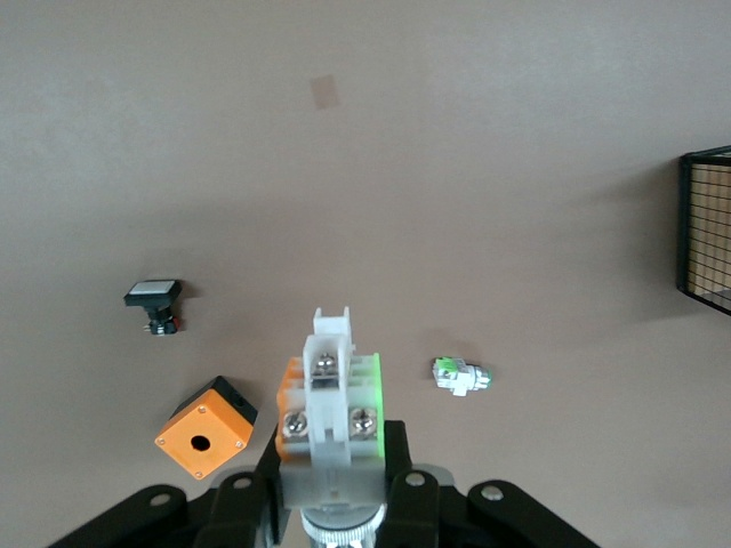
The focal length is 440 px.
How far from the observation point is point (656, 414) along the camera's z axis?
56.7cm

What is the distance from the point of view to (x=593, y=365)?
0.54m

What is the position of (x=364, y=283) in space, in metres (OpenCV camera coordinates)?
(-0.005, 0.005, 0.501)

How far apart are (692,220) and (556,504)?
0.41 metres

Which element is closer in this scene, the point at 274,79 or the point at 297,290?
the point at 274,79

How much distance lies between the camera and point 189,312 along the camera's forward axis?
50.7 centimetres

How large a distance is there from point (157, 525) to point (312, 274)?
0.40 m

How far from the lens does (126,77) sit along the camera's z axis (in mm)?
428

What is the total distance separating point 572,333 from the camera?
527 millimetres

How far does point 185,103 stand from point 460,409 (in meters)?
0.47

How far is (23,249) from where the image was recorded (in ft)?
1.57

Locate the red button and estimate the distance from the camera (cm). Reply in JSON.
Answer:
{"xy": [329, 400], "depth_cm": 12.3}

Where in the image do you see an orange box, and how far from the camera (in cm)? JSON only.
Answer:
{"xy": [206, 426], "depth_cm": 48.2}

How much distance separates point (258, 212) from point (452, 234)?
211 millimetres

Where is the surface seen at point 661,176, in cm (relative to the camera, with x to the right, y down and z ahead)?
(31.4, -11.0, 47.1)

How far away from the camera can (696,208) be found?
468mm

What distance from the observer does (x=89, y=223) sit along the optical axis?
47.2cm

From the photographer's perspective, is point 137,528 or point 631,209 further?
point 631,209

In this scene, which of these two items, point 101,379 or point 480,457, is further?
point 480,457
